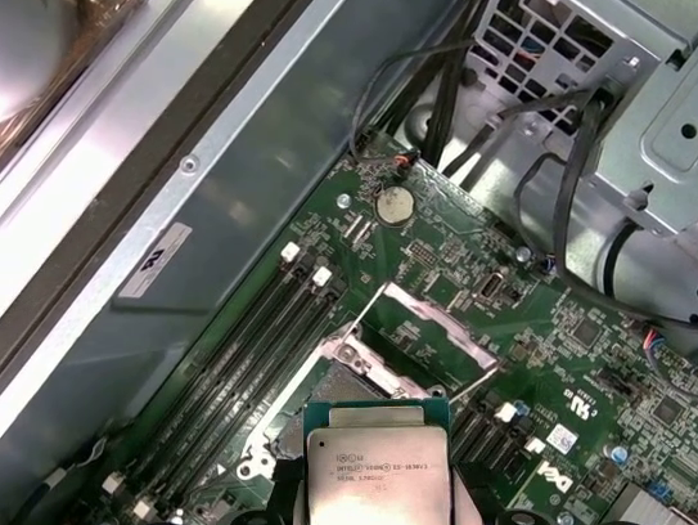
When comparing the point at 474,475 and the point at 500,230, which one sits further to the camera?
the point at 500,230

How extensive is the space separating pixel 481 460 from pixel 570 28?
0.680ft

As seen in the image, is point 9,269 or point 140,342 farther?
point 9,269

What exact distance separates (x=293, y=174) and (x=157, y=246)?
92 millimetres

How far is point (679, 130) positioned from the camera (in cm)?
19.6

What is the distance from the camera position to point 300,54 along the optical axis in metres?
0.133

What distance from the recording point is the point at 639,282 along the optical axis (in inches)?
11.17

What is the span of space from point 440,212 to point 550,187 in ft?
0.226

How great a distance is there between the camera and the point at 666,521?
250 millimetres

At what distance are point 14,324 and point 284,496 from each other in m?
0.079

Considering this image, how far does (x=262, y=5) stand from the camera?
13.2 centimetres

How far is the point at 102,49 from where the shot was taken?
0.314 m

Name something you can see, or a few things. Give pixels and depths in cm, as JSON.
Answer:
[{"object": "cpu cover", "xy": [424, 340], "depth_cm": 27.0}]

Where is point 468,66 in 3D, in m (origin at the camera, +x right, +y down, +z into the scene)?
(0.068, -0.112, 0.293)

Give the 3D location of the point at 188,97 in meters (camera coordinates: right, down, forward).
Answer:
(-0.041, -0.042, 0.130)

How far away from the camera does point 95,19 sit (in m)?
0.308

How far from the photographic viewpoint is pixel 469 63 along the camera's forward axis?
29.1 cm

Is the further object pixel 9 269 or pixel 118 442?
pixel 9 269
